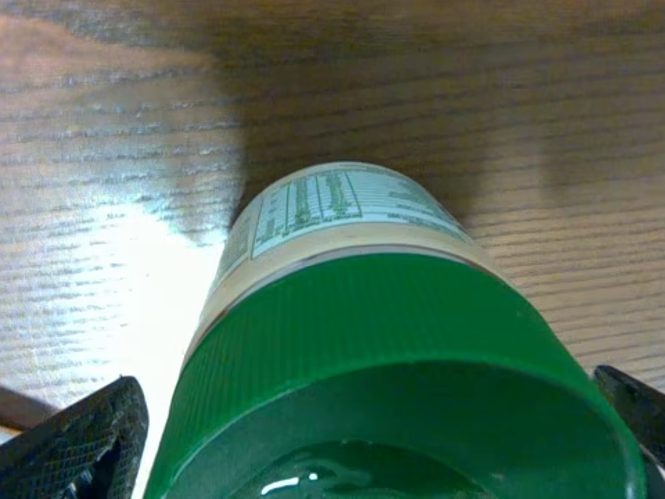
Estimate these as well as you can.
alignment offset from the gripper axis to the lid (mm):
right by 4 and up by 39
